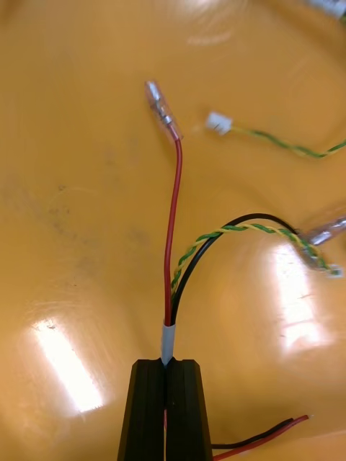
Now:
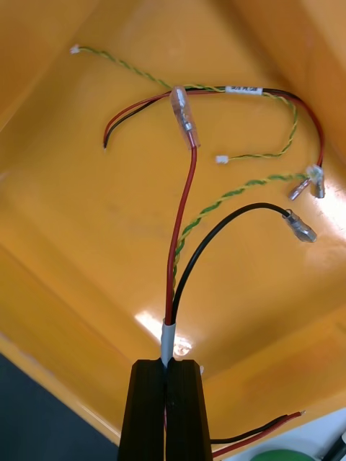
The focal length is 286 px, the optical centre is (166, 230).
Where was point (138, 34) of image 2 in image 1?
out of view
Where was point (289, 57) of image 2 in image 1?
out of view
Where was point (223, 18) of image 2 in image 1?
out of view
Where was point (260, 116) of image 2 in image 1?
[317, 69]
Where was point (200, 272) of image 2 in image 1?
[110, 317]
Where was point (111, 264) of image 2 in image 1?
out of view
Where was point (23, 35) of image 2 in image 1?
out of view
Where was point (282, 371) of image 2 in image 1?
out of view
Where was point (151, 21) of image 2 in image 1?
out of view
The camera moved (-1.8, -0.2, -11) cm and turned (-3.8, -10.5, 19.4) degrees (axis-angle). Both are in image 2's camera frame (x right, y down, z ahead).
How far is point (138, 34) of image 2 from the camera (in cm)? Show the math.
In image 1: out of view, so can't triangulate
Depth ~ 18.8 cm
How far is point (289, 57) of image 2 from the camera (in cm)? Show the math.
In image 1: out of view, so can't triangulate
Depth ~ 16.6 cm
